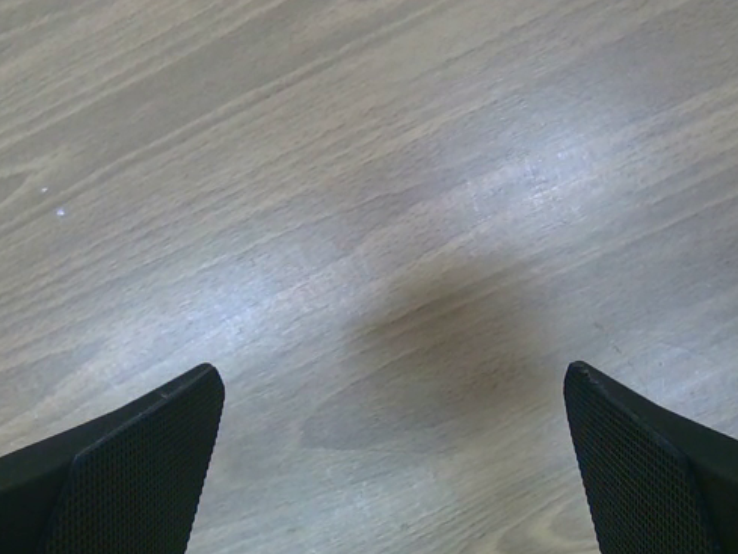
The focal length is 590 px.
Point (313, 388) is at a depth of 22.7 cm.
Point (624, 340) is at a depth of 20.7 cm.
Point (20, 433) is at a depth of 24.8 cm.
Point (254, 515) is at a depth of 23.2 cm.
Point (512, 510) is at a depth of 21.6 cm.
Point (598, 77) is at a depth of 20.6 cm.
